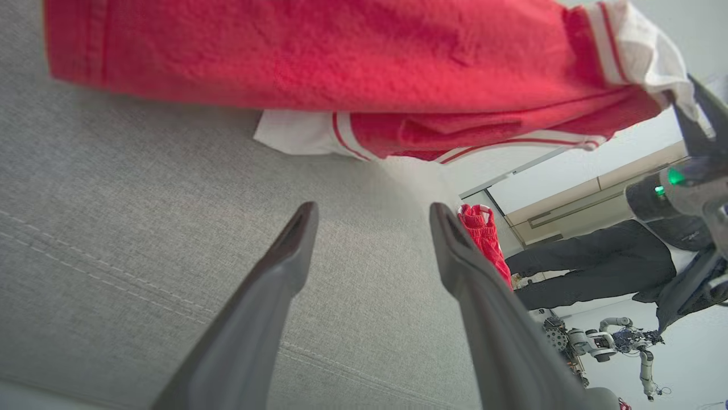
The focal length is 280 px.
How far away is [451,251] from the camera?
0.080 m

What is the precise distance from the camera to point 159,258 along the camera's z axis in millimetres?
150

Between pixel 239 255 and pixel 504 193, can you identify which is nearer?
pixel 239 255

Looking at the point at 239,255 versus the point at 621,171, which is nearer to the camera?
the point at 239,255

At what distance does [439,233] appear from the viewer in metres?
0.090

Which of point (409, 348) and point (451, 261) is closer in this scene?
point (451, 261)

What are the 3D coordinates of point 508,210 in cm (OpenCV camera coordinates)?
(180.2, 17.1, 342.3)

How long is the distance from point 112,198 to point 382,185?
0.770 ft

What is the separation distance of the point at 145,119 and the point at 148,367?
0.145 m

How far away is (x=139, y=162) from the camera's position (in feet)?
0.483

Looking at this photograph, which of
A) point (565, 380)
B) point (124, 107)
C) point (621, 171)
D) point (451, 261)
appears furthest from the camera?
point (621, 171)

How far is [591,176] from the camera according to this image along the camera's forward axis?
2905 mm

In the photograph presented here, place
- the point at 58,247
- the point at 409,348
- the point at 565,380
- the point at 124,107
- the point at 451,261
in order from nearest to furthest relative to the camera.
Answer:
the point at 565,380
the point at 451,261
the point at 58,247
the point at 124,107
the point at 409,348

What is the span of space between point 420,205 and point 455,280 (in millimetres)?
311

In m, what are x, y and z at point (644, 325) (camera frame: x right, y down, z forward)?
(2.372, 1.084, 2.208)

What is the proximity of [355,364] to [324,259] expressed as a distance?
3.75 inches

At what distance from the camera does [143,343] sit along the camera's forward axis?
153 millimetres

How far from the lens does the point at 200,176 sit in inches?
6.61

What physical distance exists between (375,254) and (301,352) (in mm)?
105

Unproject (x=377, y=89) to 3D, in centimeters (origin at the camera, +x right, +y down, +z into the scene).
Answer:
(0.7, -5.3, 13.7)

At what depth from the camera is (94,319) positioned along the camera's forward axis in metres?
0.139

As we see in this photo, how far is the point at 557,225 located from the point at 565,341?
1.666m

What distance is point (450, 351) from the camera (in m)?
0.329
